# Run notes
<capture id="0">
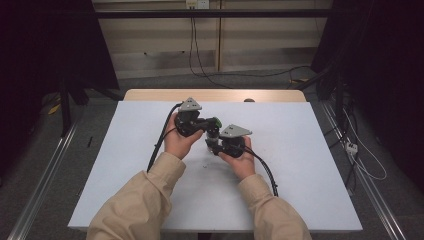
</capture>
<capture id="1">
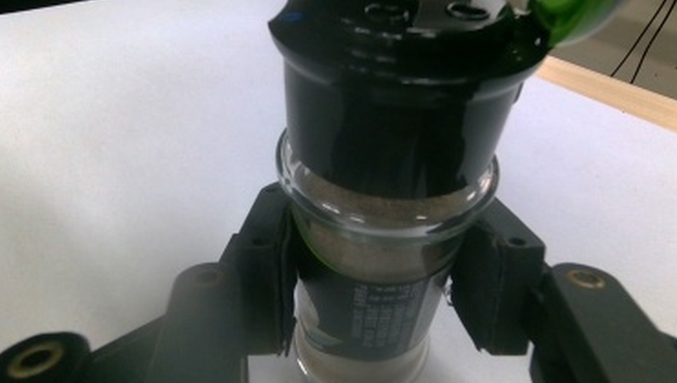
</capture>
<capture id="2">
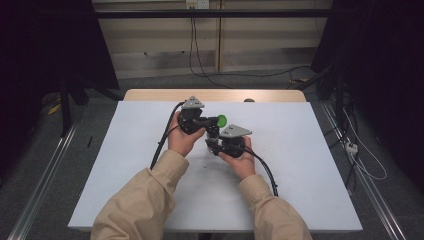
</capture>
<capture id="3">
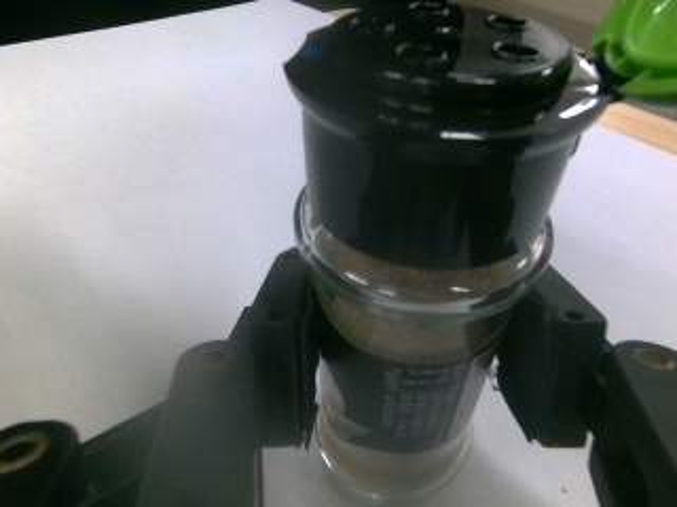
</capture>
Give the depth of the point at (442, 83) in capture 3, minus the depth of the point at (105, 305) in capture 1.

-3.6 inches

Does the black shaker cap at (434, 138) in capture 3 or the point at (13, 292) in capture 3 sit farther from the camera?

The point at (13, 292) in capture 3

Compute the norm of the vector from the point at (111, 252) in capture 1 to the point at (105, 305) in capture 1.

0.9 inches

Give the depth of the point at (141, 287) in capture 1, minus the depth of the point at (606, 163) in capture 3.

-3.6 inches

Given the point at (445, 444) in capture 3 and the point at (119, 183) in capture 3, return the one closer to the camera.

The point at (445, 444) in capture 3

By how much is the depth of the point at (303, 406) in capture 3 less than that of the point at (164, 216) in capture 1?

3.7 inches

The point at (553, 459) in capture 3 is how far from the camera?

4.8 inches

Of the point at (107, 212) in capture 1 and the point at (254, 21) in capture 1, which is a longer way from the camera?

The point at (254, 21) in capture 1

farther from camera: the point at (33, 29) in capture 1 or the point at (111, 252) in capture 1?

The point at (33, 29) in capture 1

